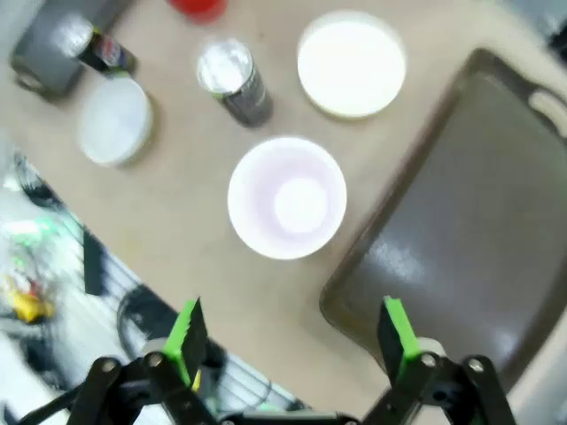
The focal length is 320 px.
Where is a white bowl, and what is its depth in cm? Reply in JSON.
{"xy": [288, 186], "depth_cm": 36.0}
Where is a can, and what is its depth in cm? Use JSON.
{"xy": [227, 71], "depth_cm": 26.1}
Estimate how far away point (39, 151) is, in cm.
42.9
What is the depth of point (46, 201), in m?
0.58
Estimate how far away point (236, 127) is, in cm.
37.7
